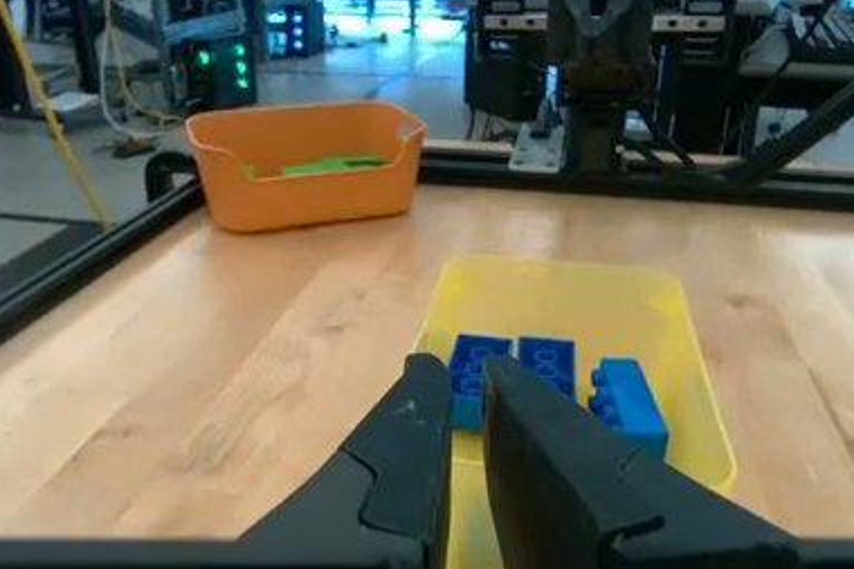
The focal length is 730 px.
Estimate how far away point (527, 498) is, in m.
0.08
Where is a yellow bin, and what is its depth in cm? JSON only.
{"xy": [601, 304], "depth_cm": 40.7}
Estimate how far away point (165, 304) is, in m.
0.51
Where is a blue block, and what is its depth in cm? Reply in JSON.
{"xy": [625, 405], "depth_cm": 33.7}
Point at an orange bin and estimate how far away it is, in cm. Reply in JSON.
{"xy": [255, 140], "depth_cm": 70.5}
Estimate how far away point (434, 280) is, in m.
0.54
